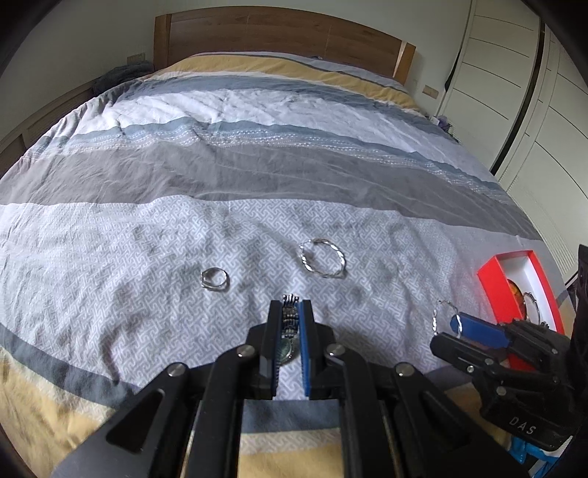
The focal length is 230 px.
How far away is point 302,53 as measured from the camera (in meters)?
1.081

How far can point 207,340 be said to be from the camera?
0.440 feet

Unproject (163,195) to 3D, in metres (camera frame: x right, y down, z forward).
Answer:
(-0.138, -0.057, 0.212)

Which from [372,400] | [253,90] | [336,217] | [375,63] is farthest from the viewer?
[375,63]

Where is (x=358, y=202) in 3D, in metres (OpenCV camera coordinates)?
(0.078, -0.052, 0.248)

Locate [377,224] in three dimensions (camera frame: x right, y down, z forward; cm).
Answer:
(9.2, -2.4, 22.7)

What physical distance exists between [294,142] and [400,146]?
28.4cm

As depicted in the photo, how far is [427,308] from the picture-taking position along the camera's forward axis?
0.179m

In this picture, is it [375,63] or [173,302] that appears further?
[375,63]

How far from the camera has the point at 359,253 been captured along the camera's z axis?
8.07 inches

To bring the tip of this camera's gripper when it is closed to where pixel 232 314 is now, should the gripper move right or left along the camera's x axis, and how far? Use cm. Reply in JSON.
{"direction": "left", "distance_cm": 4.1}

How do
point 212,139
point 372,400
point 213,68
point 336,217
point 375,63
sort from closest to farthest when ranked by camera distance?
1. point 372,400
2. point 336,217
3. point 212,139
4. point 213,68
5. point 375,63

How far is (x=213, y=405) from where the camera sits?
0.167ft

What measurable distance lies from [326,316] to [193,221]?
138 millimetres

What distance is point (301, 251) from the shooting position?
7.63 inches

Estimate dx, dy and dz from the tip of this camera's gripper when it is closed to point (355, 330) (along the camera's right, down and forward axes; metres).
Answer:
(0.048, 0.027, 0.025)

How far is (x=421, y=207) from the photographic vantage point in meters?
0.281

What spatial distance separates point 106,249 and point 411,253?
0.306m

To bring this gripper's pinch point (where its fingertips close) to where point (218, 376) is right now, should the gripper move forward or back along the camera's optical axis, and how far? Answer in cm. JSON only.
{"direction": "back", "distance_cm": 6.7}

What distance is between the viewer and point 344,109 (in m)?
0.585

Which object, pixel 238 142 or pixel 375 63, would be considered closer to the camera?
pixel 238 142

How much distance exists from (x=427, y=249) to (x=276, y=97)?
0.577m

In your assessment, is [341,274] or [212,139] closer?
[341,274]

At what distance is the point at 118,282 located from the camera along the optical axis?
5.53 inches

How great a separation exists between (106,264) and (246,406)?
0.162 metres

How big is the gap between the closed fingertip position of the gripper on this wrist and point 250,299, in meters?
0.040

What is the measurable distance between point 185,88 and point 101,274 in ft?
2.475
